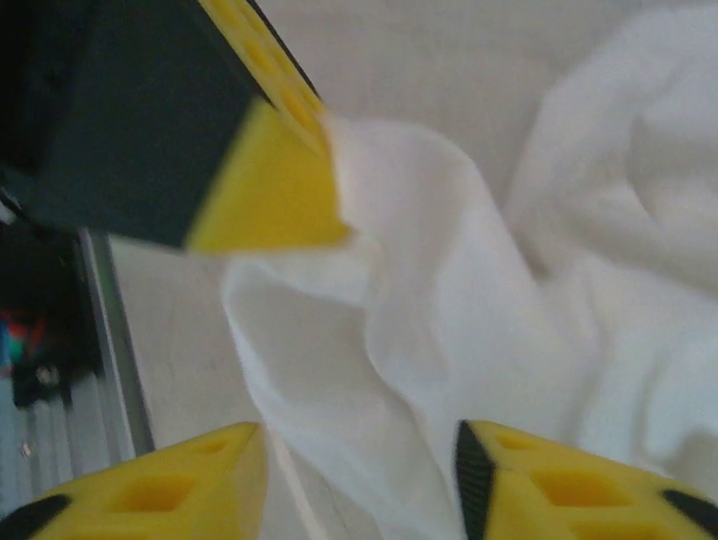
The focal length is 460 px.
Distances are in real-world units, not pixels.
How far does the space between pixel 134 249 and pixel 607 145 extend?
1.126 feet

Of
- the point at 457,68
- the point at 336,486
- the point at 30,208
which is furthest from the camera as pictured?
the point at 457,68

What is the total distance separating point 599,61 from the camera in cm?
29.6

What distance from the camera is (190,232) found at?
0.091m

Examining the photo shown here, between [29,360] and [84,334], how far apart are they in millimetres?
49

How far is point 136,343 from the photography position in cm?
32.2

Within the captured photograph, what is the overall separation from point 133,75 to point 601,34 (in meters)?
0.326

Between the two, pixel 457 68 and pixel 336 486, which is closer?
pixel 336 486

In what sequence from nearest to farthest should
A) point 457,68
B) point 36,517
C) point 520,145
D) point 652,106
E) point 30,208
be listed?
point 36,517 → point 30,208 → point 652,106 → point 520,145 → point 457,68

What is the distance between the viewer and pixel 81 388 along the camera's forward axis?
12.49 inches

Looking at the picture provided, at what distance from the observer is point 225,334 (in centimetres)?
29.9

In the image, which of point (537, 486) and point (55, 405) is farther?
point (55, 405)

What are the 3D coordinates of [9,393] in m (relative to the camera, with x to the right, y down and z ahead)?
(-0.263, 0.093, 0.339)

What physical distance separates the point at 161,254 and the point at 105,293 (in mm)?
54

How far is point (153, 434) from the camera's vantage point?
28.6cm

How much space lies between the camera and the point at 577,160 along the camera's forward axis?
271 mm

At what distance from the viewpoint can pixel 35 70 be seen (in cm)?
8.6

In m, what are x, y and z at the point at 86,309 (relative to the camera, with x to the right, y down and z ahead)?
(-0.208, 0.030, 0.346)

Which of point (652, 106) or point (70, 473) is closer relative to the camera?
point (652, 106)

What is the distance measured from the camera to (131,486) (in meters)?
0.070

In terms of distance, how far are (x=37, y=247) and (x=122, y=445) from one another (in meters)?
0.167

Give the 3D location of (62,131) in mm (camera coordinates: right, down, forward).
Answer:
(-55, -26, 84)

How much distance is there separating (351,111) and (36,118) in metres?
0.281
